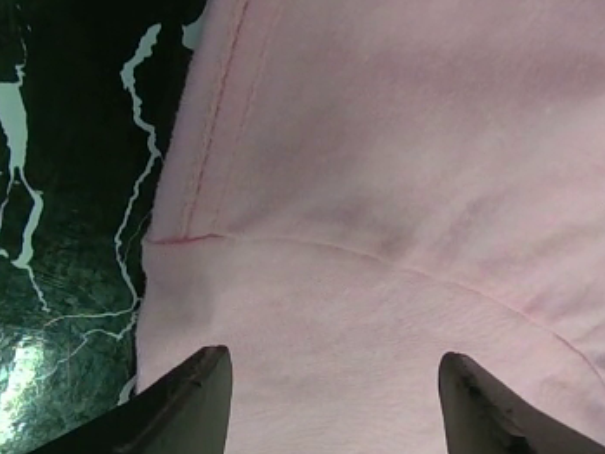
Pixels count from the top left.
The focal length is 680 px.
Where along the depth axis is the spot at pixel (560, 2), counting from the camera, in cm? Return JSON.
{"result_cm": 14.4}
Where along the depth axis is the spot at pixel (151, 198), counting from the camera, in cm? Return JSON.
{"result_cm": 14.3}
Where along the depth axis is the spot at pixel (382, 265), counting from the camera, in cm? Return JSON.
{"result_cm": 17.1}
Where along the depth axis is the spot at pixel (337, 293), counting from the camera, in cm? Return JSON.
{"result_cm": 17.2}
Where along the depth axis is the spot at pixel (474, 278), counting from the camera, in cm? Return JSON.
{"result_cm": 18.5}
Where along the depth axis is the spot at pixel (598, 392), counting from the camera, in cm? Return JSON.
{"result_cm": 23.6}
